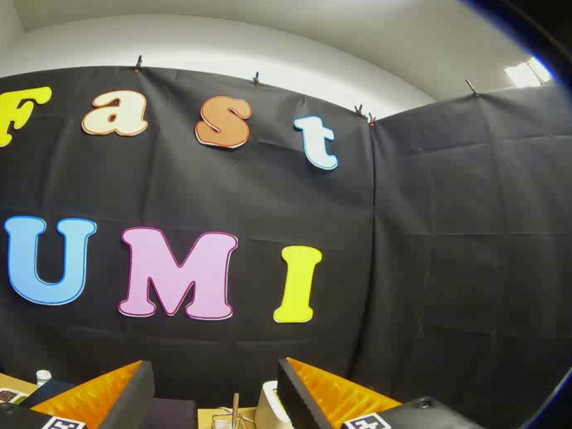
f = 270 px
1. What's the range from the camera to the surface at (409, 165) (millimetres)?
Approx. 1117 millimetres
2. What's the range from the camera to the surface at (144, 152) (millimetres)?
Approx. 806 millimetres
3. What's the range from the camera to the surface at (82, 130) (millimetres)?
Approx. 724 millimetres
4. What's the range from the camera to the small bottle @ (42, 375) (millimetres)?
Approx. 348 millimetres
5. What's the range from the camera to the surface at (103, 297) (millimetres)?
Approx. 644 millimetres
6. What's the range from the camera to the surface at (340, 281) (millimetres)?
Approx. 1020 millimetres
